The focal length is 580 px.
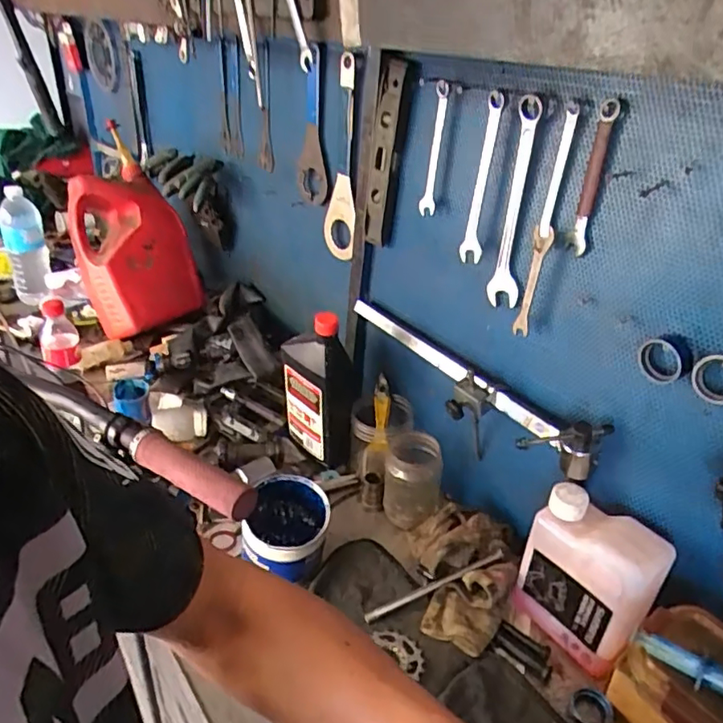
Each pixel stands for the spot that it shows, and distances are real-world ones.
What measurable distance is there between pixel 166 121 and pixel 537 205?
0.906m

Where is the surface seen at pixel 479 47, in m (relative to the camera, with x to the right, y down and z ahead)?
(0.066, -0.174, 0.321)

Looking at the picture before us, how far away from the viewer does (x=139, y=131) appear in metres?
1.352

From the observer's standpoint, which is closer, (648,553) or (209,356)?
(648,553)

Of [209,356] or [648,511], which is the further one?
[209,356]

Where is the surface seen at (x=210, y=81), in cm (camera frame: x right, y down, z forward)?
(-26.3, -48.6, 100.2)

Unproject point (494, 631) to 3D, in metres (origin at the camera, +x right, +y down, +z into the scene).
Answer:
(0.146, 0.297, 0.634)

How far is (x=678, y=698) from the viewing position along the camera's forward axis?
46.7cm

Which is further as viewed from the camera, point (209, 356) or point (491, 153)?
point (209, 356)

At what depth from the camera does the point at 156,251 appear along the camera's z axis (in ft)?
3.736

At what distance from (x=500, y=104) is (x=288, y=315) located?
0.580 meters

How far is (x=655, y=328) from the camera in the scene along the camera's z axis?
521 mm

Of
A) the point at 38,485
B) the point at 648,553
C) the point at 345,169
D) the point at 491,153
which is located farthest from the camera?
the point at 345,169

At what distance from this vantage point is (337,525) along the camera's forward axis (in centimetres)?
78.4

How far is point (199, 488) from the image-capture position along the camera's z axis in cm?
48.7

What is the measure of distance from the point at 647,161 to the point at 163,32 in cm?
60.9

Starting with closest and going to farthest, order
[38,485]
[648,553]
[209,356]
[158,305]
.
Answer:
1. [38,485]
2. [648,553]
3. [209,356]
4. [158,305]

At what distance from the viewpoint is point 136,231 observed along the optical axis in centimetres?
110.6

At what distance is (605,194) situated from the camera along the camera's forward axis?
0.527 metres

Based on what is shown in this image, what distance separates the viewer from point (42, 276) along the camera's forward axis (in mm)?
1200

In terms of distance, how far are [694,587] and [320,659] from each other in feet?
1.266

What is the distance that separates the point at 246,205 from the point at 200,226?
15.0 cm

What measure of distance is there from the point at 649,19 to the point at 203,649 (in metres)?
0.439
